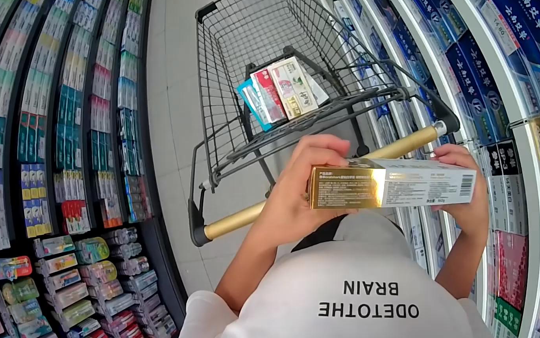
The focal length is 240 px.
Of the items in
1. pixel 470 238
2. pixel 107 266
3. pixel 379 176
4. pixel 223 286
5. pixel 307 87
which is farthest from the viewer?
pixel 107 266

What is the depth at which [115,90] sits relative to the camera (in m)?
1.33

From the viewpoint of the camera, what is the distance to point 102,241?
108.8 centimetres

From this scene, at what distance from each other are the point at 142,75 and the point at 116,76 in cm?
27.3

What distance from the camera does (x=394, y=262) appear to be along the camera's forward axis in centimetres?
22.2

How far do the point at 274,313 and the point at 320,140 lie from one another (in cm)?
17.5

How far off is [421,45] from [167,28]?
1.97 m

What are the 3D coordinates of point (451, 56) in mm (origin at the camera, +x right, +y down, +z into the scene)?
(413, -270, 398)

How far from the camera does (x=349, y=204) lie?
0.715 feet

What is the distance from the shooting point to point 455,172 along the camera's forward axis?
0.21 metres

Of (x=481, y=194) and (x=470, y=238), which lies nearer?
(x=481, y=194)

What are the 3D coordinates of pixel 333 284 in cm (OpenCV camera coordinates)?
(5.9, 11.1, 20.8)

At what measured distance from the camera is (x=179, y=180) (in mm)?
1534

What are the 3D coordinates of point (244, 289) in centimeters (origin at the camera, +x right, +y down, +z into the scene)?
(-3.8, 16.2, 29.7)

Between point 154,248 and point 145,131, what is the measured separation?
2.683 feet

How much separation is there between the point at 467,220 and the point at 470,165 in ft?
0.24

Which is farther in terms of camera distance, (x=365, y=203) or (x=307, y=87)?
(x=307, y=87)

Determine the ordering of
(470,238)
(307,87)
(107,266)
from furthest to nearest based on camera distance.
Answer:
(107,266), (307,87), (470,238)

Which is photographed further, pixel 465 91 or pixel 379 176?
pixel 465 91

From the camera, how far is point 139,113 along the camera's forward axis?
154.2cm

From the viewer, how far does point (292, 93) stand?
843 mm

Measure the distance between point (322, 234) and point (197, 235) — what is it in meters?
0.22

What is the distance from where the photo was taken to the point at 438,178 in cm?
20.8
